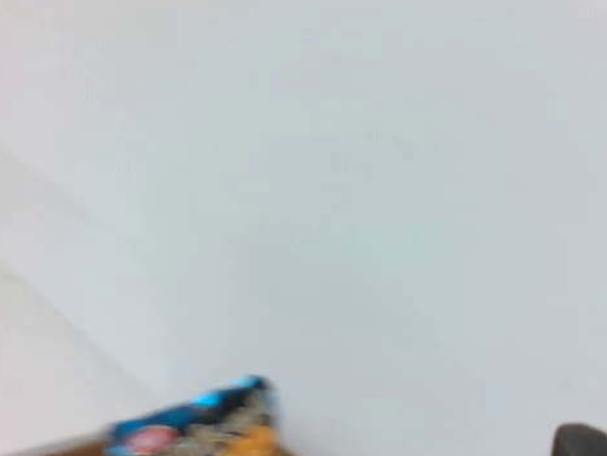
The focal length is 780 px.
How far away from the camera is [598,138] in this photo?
489 millimetres

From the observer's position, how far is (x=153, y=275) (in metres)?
0.878

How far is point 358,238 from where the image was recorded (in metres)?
0.642

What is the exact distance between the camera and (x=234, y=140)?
0.736m

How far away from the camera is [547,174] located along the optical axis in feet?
1.689

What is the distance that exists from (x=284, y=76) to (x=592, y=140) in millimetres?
279

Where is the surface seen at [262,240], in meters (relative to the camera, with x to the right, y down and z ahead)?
(-0.039, 0.012, 0.731)

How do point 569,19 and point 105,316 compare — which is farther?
point 105,316

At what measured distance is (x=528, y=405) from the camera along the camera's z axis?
0.550m

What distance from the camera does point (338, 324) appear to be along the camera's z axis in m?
0.675

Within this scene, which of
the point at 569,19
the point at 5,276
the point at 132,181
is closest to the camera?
the point at 569,19

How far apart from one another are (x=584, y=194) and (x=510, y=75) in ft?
0.307

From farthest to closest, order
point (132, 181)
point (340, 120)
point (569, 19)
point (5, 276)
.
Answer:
point (5, 276)
point (132, 181)
point (340, 120)
point (569, 19)

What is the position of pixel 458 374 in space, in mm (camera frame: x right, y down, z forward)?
(118, 111, 588)

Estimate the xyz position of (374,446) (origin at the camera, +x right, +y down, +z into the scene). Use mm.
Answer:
(61, 189, 665)

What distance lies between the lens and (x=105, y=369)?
0.974 metres

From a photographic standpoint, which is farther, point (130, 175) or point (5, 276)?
point (5, 276)

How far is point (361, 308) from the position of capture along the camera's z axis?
25.66 inches

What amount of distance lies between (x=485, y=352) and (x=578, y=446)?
0.477 metres

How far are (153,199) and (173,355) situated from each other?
0.581 ft

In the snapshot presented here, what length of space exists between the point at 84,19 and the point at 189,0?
0.194 metres

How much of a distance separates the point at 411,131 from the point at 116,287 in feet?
1.608
